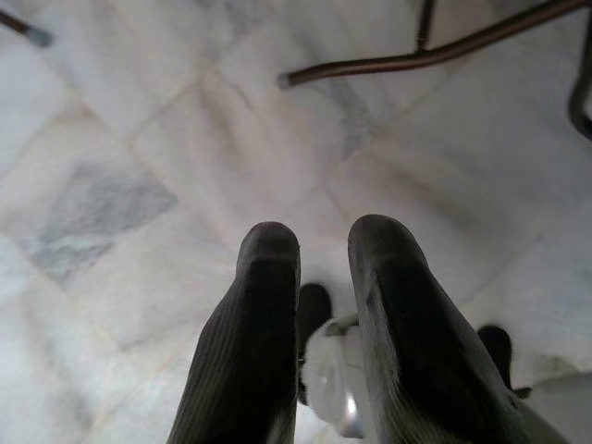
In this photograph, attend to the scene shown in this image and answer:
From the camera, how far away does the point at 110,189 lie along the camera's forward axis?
0.62 meters

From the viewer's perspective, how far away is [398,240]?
8.6cm

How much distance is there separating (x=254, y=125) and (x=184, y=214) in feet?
0.62

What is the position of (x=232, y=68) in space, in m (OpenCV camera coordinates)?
(-0.112, -0.256, 0.637)

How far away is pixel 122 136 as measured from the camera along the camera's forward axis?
62.7 centimetres

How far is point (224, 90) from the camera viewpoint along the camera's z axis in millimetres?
635

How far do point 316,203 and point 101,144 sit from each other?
374 millimetres

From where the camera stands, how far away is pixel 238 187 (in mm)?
630

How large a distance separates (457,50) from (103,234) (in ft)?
1.95

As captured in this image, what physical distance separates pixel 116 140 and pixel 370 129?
1.407 feet

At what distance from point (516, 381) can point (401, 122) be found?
0.48 meters

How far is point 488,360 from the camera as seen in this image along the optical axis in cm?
6.6

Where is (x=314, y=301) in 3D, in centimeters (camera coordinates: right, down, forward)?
(2.6, 13.4, 61.6)

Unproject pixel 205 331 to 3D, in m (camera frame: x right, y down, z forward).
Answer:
(-0.018, 0.022, 0.073)

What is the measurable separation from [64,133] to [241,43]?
0.33 meters

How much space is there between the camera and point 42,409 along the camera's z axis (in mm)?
609

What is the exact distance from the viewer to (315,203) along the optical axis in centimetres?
63.3

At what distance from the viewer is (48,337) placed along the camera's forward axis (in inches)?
24.16
